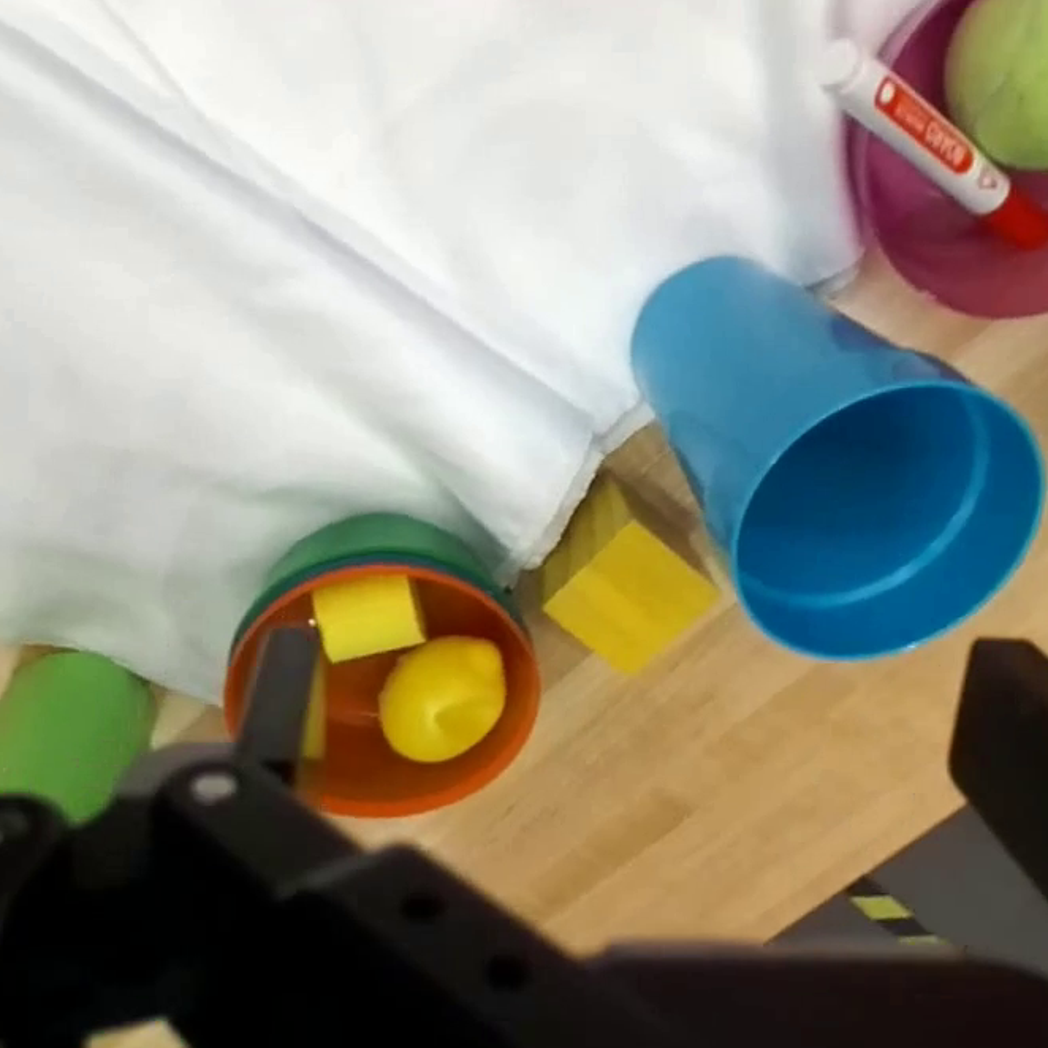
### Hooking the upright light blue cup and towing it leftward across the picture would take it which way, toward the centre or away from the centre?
toward the centre

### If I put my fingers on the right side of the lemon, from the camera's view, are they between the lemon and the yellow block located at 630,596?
yes

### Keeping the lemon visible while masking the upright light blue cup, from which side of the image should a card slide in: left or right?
right

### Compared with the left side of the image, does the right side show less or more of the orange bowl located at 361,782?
less

